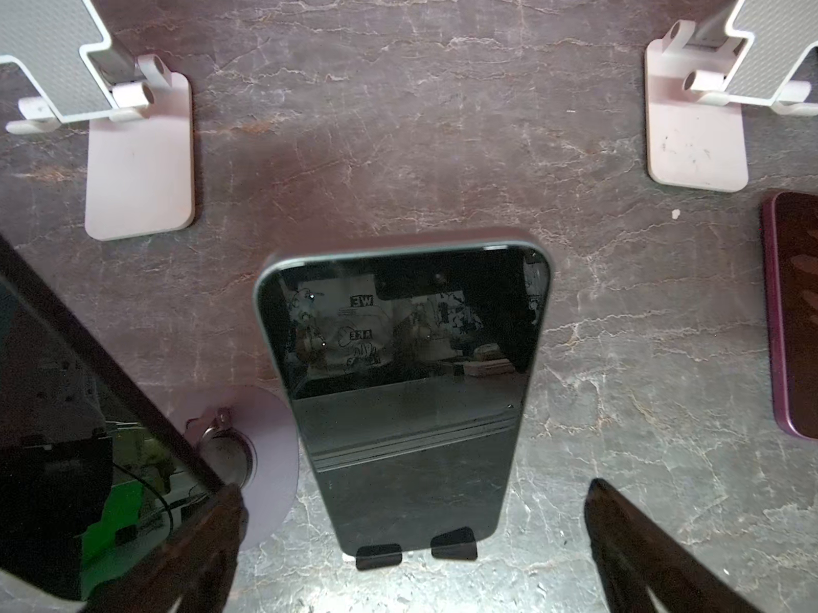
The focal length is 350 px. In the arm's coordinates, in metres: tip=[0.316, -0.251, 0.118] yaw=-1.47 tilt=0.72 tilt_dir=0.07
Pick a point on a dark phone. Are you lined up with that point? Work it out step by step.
Dark phone: at (405, 392)
Going straight down, the gripper lands at: (412, 477)
Offset right in the image ≈ -0.002 m
Offset up in the image ≈ 0.026 m
Image right, in the arm's axes = (cos(yaw), sin(yaw)) = (cos(-1.47), sin(-1.47)) = (0.101, -0.995)
Image up, in the arm's axes = (-sin(yaw), cos(yaw)) = (0.995, 0.101)
Move = offset right × image right + offset up × image up = -0.002 × (0.101, -0.995) + 0.026 × (0.995, 0.101) = (0.026, 0.005) m
Target = tip + move = (0.316, -0.251) + (0.026, 0.005) = (0.342, -0.246) m
Distance to move = √(0.026² + 0.005²) = 0.026 m
Lined up (within 0.02 m)? 0.026 ≥ 0.02, so no
